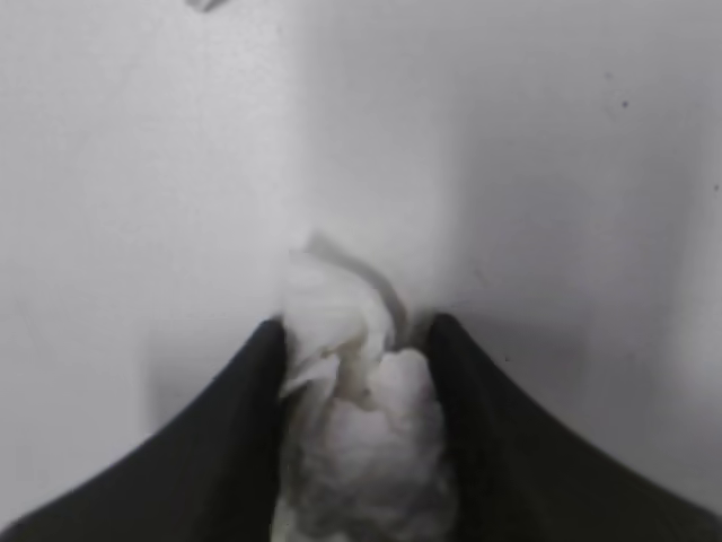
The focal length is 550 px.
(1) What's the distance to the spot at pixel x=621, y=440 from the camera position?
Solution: 14.1 centimeters
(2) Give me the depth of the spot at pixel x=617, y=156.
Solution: 11.9 centimeters
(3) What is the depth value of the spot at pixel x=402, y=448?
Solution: 10.2 centimeters
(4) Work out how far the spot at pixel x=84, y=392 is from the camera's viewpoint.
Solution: 14.2 centimeters
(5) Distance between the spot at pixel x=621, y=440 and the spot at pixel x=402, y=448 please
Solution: 7.1 centimeters
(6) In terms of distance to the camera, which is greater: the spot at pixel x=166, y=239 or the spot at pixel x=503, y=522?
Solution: the spot at pixel x=166, y=239
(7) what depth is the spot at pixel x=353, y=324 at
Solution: 11.5 centimeters
